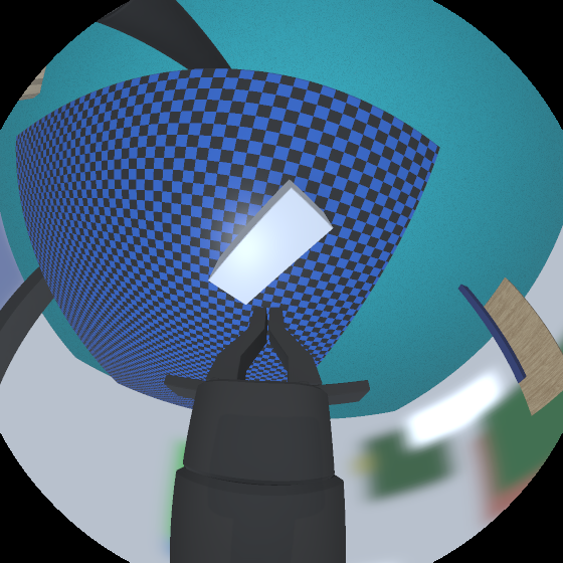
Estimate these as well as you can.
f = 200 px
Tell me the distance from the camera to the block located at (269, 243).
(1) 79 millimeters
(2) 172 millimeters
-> 2
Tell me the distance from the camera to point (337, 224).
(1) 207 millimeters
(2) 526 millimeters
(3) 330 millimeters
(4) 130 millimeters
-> 1
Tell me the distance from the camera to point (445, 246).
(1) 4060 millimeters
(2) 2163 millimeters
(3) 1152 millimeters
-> 3
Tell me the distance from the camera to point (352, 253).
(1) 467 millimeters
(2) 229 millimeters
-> 2
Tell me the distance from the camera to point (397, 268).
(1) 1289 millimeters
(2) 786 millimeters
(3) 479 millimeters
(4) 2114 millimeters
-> 1
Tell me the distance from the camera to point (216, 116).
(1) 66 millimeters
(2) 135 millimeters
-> 2
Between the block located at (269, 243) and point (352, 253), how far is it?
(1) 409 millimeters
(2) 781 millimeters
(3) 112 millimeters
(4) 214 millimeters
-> 3
